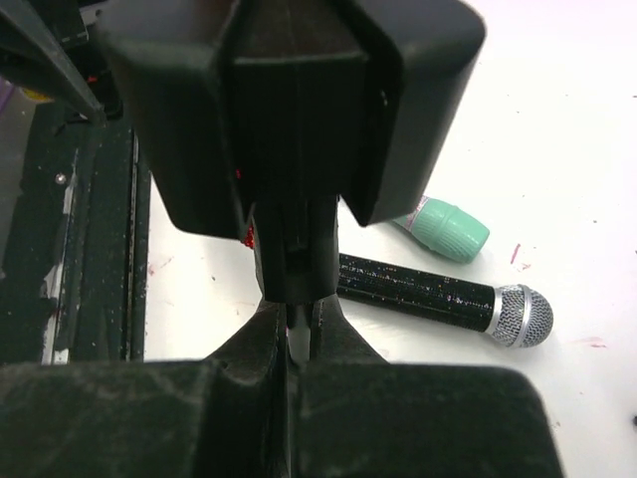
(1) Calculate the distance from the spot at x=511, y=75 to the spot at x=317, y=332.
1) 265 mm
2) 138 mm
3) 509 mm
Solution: 3)
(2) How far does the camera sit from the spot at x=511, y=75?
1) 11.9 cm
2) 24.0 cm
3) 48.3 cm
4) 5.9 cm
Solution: 3)
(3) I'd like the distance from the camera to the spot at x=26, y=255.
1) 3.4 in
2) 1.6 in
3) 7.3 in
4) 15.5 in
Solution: 4)
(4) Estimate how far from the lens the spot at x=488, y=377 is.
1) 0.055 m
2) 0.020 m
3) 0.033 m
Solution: 3)
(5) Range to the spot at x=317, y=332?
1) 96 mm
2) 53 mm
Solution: 1)
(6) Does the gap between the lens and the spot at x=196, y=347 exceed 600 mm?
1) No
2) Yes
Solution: 1)
